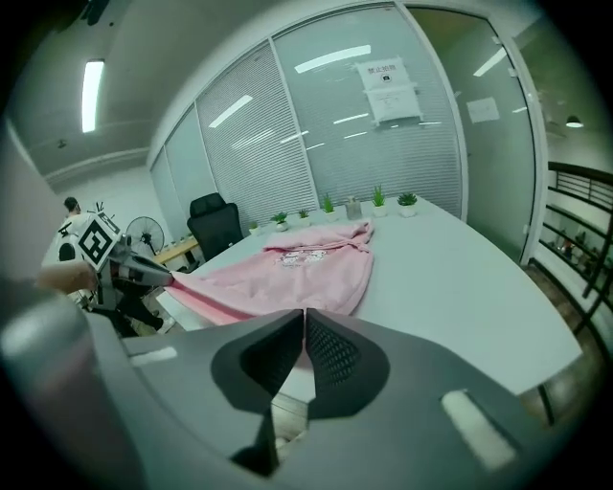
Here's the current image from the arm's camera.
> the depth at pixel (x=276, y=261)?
About 420 mm.
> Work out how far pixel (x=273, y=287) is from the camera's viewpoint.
About 289 mm.
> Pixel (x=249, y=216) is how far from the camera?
About 1430 mm.
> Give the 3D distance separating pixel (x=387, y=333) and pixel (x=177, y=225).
About 3238 mm.
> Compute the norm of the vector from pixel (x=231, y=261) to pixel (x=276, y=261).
About 235 mm.
